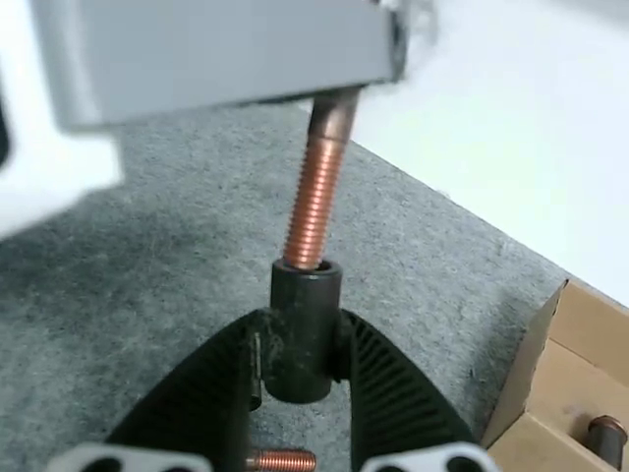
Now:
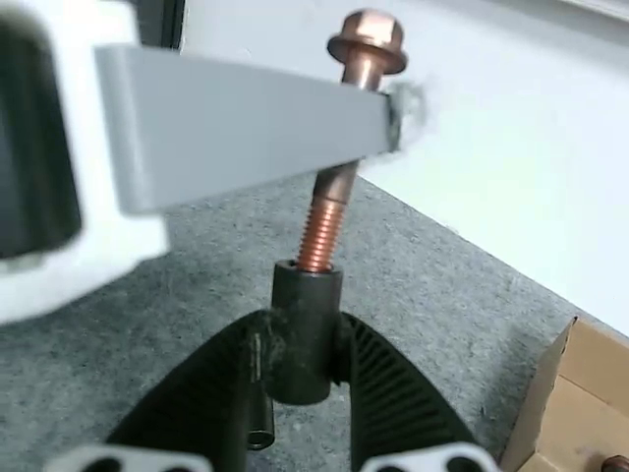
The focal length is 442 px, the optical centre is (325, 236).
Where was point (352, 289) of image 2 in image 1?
[341, 252]
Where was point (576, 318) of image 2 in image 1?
[567, 280]
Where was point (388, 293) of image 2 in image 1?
[378, 257]
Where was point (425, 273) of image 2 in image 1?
[415, 237]
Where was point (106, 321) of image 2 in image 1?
[85, 283]
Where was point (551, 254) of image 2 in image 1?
[543, 218]
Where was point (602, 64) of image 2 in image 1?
[603, 19]
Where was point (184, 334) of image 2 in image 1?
[167, 298]
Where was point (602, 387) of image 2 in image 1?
[591, 350]
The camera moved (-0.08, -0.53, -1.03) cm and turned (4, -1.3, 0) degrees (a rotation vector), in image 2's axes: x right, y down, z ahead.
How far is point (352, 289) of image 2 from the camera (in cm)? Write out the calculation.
In image 1: (341, 252)
Lens distortion: small
Corrected for the turn = (341, 252) rotated by (-4, 1.3, 0) degrees = (351, 283)
Disparity in y = 283 - 289 = -6 px, too small to triangulate
Depth by eye ≈ 35.8 cm
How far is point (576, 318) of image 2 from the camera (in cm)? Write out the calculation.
In image 1: (567, 280)
Lens distortion: small
Corrected for the turn = (567, 280) rotated by (-4, 1.3, 0) degrees = (583, 312)
Disparity in x = 583 - 576 = 7 px, too small to triangulate
Depth by eye ≈ 32.0 cm
